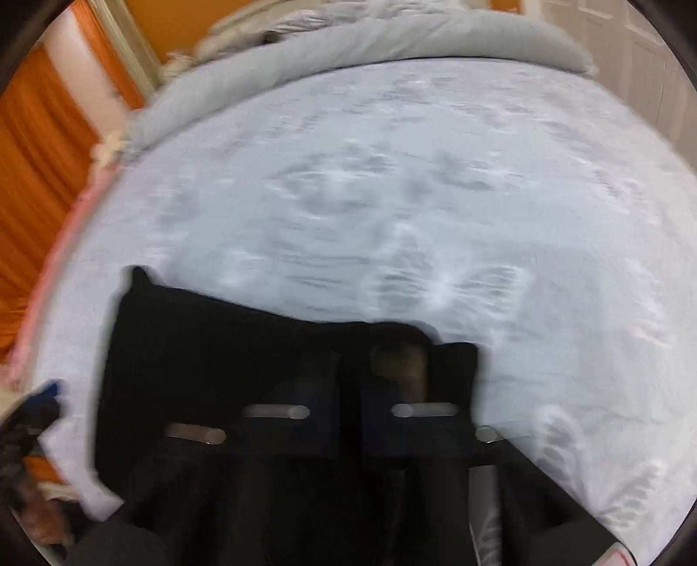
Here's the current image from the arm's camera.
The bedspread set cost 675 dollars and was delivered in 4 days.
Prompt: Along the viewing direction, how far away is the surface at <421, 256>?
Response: 19.4 centimeters

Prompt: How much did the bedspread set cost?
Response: The bedspread set cost 675 dollars.

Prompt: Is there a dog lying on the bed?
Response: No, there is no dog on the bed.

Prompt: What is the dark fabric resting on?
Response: A bed with a pale, butterfly-patterned cover.

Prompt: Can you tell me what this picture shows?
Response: It shows a blurry view of a bed with a pale butterfly-patterned cover, black fabric lying on it, dark gripper parts in front, and orange curtains to the left.

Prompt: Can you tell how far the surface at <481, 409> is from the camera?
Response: 13.4 centimeters

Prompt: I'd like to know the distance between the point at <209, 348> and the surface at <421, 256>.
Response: 17.6 centimeters

